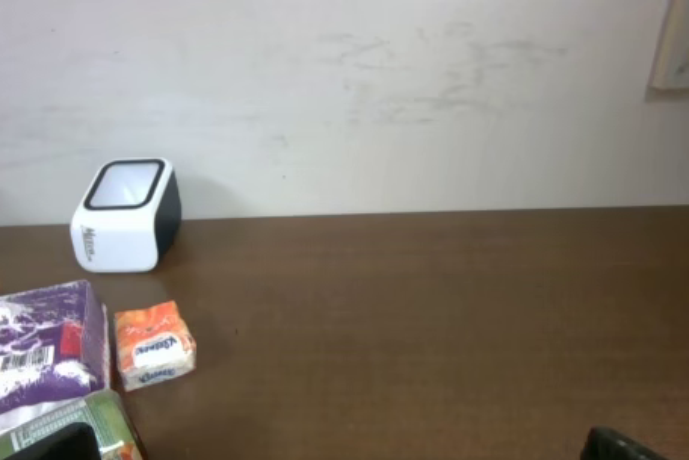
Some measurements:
the orange pack camera distance - 371 millimetres
the orange pack grasp width - 53 millimetres
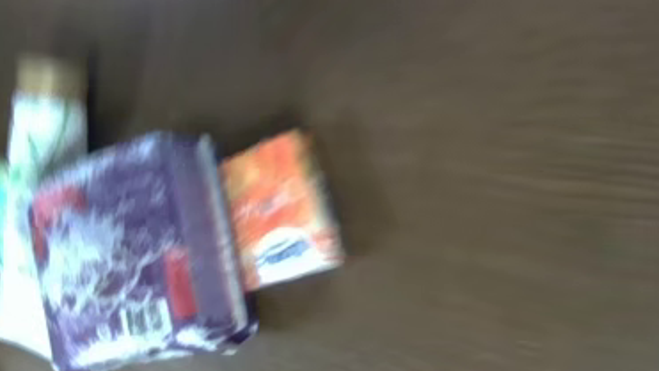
the orange pack camera distance - 307 millimetres
